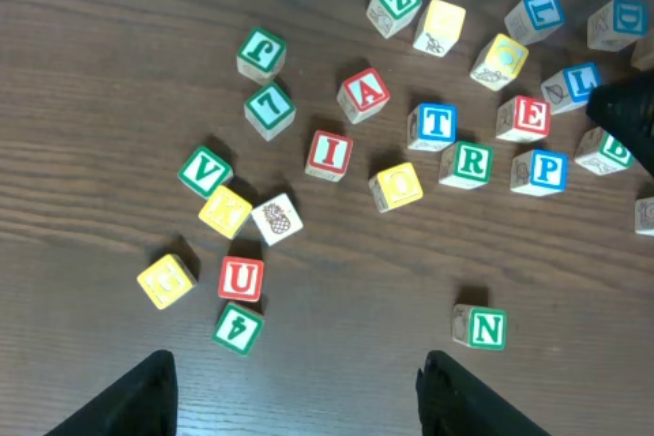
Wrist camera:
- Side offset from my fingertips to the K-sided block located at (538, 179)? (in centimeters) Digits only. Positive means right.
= +19.7
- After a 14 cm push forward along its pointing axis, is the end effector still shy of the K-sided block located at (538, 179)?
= yes
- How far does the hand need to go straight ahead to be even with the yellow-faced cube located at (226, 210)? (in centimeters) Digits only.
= 23.0
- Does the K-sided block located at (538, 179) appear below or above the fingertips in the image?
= above
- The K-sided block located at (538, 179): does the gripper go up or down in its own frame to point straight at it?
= down
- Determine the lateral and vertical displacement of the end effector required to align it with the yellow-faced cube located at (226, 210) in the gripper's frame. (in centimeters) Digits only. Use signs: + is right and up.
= -5.1, -6.8
